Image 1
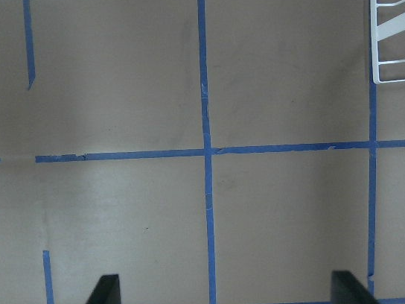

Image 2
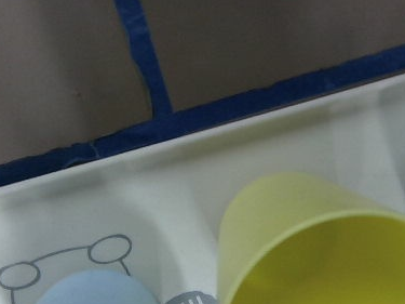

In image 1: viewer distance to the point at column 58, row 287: 51.8 centimeters
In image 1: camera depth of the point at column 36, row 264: 51.4 centimeters
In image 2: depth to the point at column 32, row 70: 20.2 centimeters
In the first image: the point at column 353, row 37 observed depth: 48.8 centimeters
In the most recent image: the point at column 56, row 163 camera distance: 21.0 centimeters
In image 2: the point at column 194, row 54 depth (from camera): 20.6 centimeters
